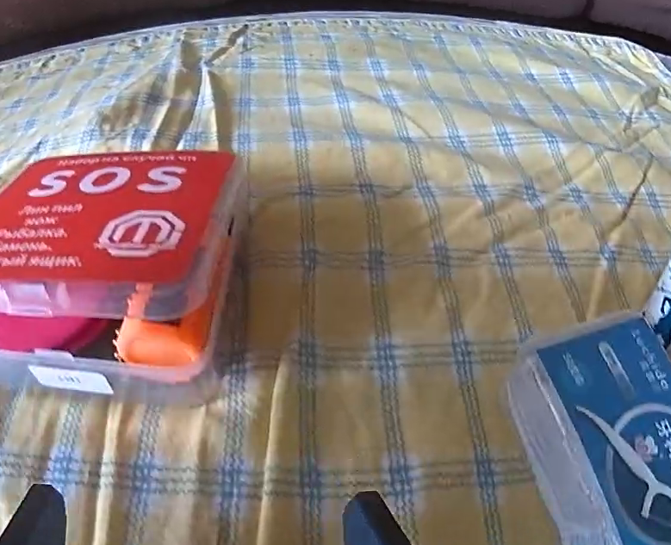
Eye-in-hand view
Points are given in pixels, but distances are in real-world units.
The distance from the spot at (578, 408) to the spot at (515, 161) is 7in.
Of the spot at (136, 33) and the spot at (515, 161), the camera is closer to the spot at (515, 161).
From the viewpoint of this photo, the spot at (532, 392) is 6in away.
Looking through the camera, the spot at (83, 517) is about 5in away.
The z-distance from the camera to the spot at (539, 370) is 6in.
The depth at the spot at (647, 218) is 10in.
From where the picture was taken, the spot at (578, 408) is about 6in away.
